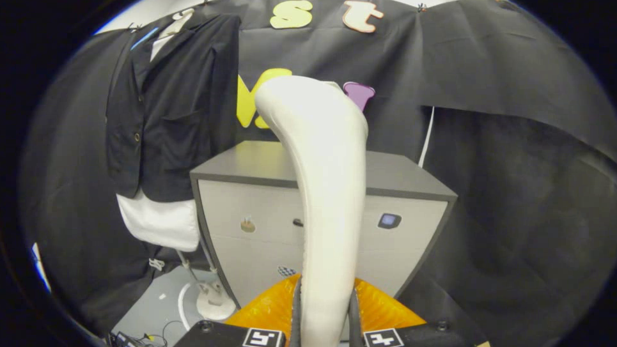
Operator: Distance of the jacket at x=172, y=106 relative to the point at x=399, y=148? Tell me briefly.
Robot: It's about 94.4 cm.
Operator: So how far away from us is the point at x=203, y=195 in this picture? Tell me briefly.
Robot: Looks like 38.4 cm.
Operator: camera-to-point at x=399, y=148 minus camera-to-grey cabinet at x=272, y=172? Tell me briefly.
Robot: It's 53.5 cm farther away.
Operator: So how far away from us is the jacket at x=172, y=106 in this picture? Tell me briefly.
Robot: I'd estimate 39.5 cm.
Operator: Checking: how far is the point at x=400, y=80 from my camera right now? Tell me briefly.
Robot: Roughly 81.3 cm.
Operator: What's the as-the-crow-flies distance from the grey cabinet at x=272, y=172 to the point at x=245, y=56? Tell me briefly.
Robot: Approximately 76.5 cm.
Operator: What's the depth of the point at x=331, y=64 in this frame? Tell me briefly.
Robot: 79.9 cm from the camera.
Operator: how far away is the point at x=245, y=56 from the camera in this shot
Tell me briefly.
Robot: Estimated at 76.7 cm.
